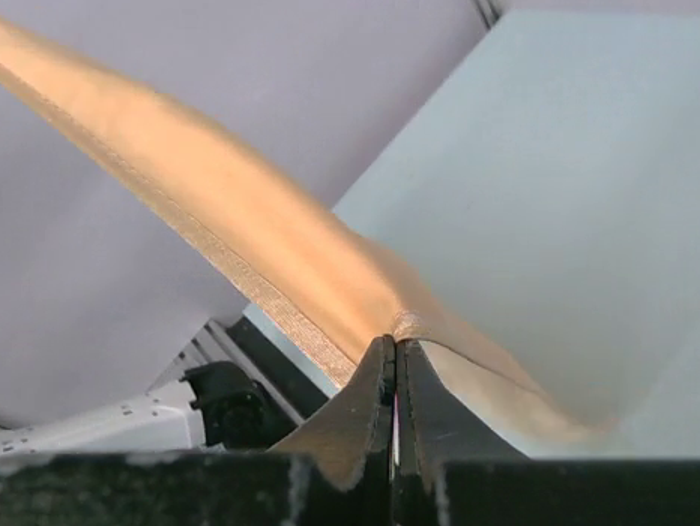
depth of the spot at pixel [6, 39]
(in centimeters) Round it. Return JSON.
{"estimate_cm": 19}

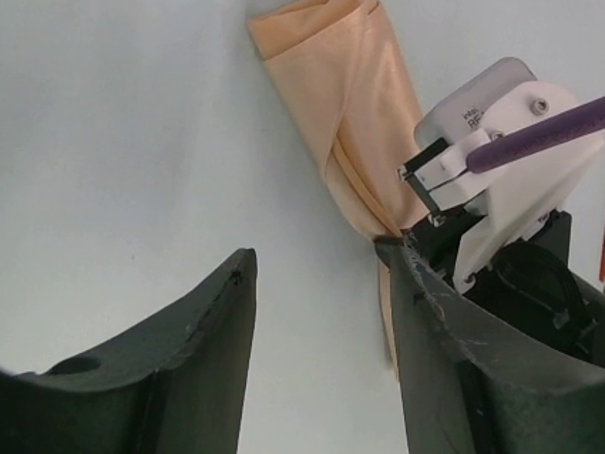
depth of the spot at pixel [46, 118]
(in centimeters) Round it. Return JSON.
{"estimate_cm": 23}

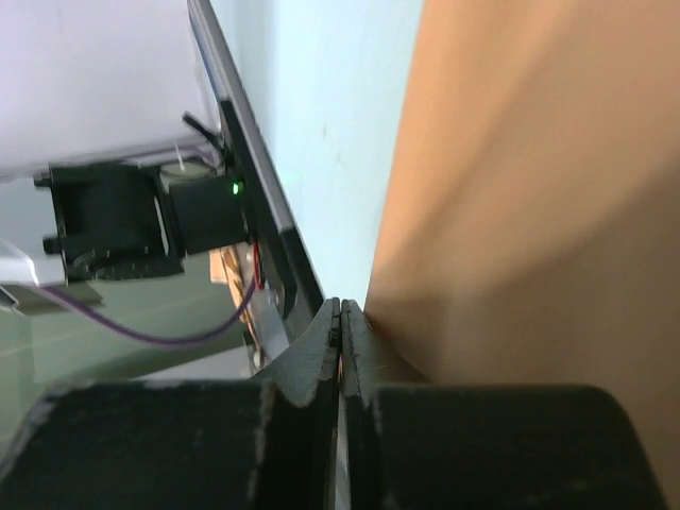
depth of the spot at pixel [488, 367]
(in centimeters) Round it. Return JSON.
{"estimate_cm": 10}

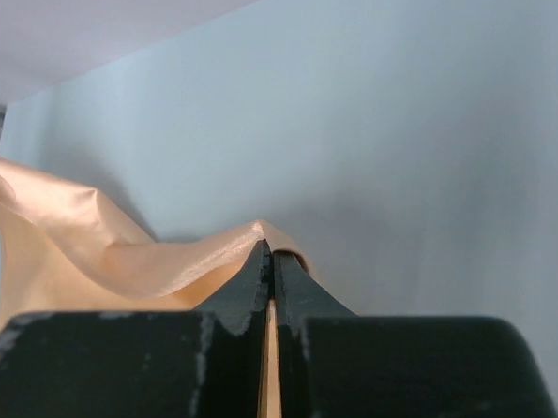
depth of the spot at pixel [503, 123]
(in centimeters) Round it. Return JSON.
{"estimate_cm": 16}

